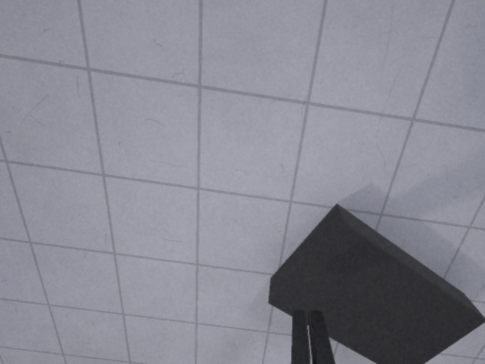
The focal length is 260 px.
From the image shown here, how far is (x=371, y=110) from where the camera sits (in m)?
0.11

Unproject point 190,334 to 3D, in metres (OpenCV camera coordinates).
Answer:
(-0.033, 0.103, 0.175)

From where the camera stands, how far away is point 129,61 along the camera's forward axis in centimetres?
12.5

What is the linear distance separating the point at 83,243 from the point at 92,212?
2.2 centimetres

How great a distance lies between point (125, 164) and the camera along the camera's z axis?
141 mm

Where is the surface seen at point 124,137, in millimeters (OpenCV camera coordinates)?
(-53, -20, 137)

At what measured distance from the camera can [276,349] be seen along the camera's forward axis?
0.555ft

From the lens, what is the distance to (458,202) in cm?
11.8

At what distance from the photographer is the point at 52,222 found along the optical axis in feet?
0.53

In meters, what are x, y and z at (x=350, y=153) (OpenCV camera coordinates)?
(0.052, -0.013, 0.120)

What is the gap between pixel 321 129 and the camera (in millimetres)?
119

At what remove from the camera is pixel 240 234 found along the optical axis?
14.4cm

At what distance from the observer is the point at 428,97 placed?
0.11m

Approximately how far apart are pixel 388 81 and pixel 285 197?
6.9cm
